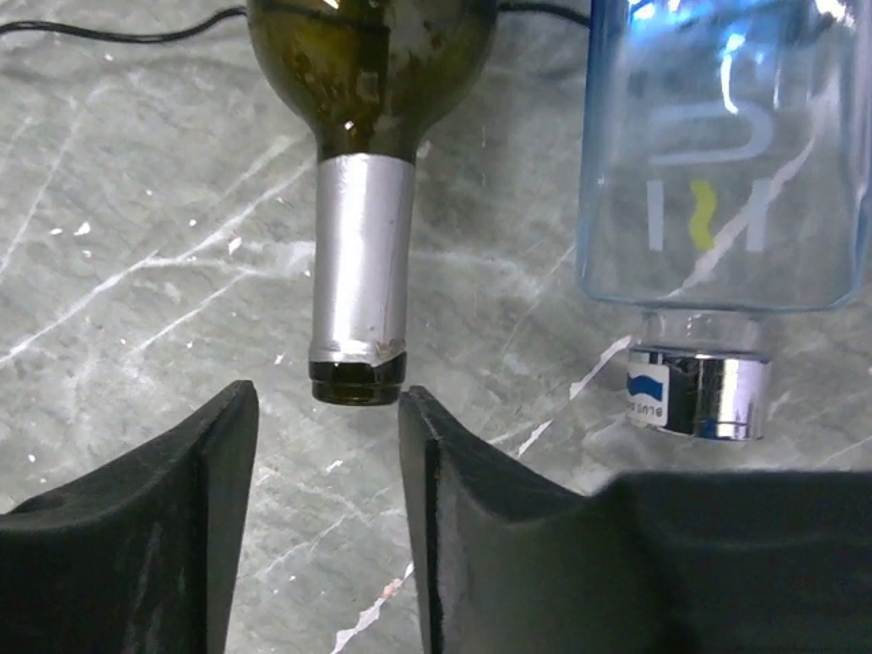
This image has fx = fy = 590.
<question>If the robot visits the silver cap at <695, 391> first and then the dark green bottle at <371, 61>, which way does it travel between them, right or left?</question>
<answer>Left</answer>
<question>In the camera image, which one lacks the other on its right side: the dark green bottle at <371, 61> or the silver cap at <695, 391>?</question>
<answer>The silver cap</answer>
<question>From the camera's view, if a tape measure were pulled out from the blue bottle at <736, 82> to reach the gripper, which way would it extend, right or left?</question>
<answer>Left</answer>
<question>Which way should the gripper move sideways to back away from the blue bottle at <736, 82>, left or right, from the camera's view?</question>
<answer>Left</answer>
